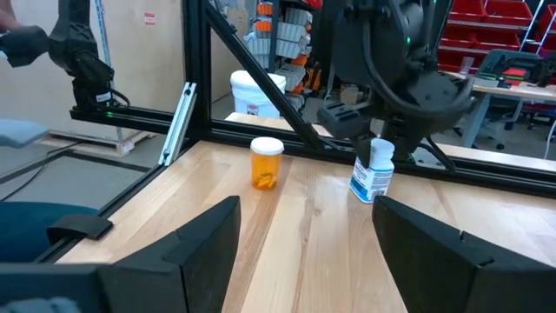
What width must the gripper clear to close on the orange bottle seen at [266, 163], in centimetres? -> 4.0 centimetres.
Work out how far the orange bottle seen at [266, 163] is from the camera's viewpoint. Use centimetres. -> 38.5 centimetres.
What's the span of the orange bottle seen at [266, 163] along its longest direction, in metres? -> 0.076 metres.
